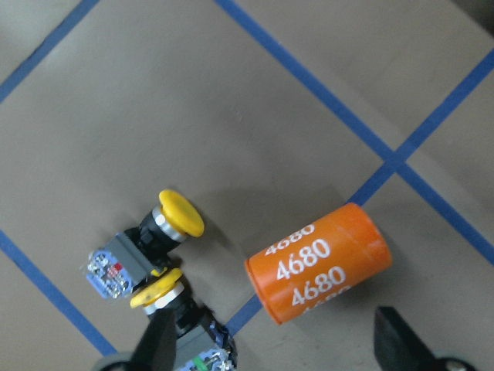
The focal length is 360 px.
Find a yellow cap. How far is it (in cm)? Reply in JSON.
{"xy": [179, 212], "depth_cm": 22.3}
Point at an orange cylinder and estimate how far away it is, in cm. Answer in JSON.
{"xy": [340, 250], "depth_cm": 20.7}
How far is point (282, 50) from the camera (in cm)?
25.6
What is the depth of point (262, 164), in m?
0.25
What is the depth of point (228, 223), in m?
0.25
